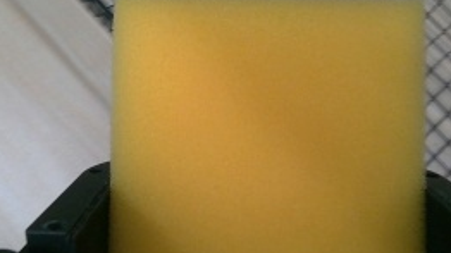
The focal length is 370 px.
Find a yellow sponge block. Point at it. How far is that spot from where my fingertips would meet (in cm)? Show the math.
Where the fingertips would meet: pixel (249, 183), depth ≈ 11.2 cm
Yellow sponge block: pixel (267, 140), depth ≈ 7.7 cm
Forward = object depth - fingertip depth = 7.7 - 11.2 = -3.5 cm
Right of the fingertips ≈ 0.1 cm
Down from the fingertips ≈ -1.1 cm
Straight-line distance = √(forward² + right² + down²) = √((-3.5)² + 0.1² + (-1.1)²) = 3.7 cm
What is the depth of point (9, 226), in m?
0.224
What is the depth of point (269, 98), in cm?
7.7
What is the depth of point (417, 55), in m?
0.077
